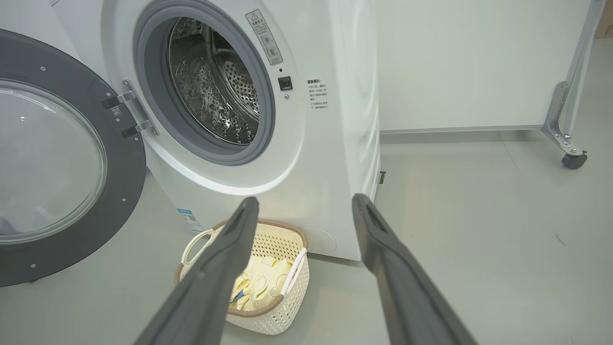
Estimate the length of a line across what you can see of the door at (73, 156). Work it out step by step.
Actual span ≈ 42.0 cm
Endpoints: (73, 56), (73, 264)
Span in the image = 264 - 56 = 208 px
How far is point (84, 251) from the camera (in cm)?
49.6
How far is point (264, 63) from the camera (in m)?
0.39
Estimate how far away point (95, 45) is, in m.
0.47
